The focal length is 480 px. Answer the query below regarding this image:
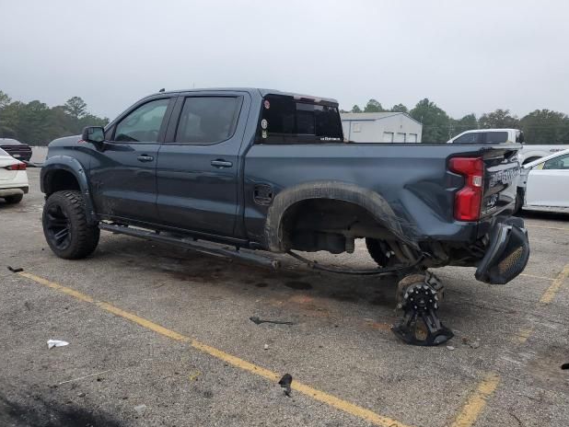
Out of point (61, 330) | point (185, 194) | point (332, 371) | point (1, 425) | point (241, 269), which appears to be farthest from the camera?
point (241, 269)

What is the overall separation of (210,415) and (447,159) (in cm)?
226

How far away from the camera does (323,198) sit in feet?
12.7

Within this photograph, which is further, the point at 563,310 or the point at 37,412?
the point at 563,310

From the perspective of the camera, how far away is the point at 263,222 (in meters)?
4.30

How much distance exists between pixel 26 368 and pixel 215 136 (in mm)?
2538

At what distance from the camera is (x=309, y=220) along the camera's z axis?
440 cm

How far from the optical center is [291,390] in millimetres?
3088

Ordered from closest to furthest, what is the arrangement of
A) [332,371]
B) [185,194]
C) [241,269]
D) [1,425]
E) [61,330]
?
1. [1,425]
2. [332,371]
3. [61,330]
4. [185,194]
5. [241,269]

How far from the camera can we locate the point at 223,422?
2752 millimetres

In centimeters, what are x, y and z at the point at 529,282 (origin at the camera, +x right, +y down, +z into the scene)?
(278, 78, 548)

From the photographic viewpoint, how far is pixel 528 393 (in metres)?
3.07

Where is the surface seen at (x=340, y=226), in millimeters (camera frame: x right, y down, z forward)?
(494, 119, 4281)

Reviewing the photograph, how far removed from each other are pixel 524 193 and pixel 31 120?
181ft

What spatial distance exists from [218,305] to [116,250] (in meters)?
2.67

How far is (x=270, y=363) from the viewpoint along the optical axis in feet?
11.3

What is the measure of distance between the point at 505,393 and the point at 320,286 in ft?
7.90

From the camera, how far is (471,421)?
2.77m

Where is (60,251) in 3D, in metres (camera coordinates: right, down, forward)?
(-2.80, 0.48, 6.04)

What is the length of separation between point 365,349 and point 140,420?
1722 mm

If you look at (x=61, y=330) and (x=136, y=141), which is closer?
(x=61, y=330)

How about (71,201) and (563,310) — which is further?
(71,201)

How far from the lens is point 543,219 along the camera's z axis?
33.6 feet
